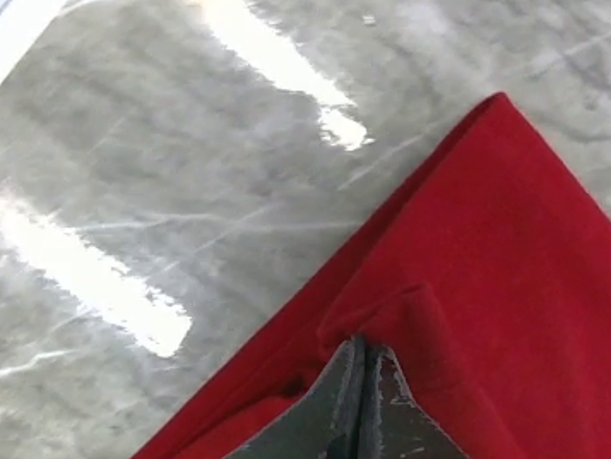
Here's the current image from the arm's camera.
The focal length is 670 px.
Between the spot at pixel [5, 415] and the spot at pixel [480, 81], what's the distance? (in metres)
Approximately 0.182 metres.
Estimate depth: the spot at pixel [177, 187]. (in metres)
Approximately 0.211 metres.
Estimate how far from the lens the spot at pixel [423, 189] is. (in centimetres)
Approximately 21.3 centimetres.
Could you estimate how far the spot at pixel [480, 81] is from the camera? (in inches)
Approximately 8.3 inches.
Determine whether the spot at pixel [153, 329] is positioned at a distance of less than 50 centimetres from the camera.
Yep.
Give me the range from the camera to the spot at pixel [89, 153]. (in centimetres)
Approximately 20.8 centimetres.
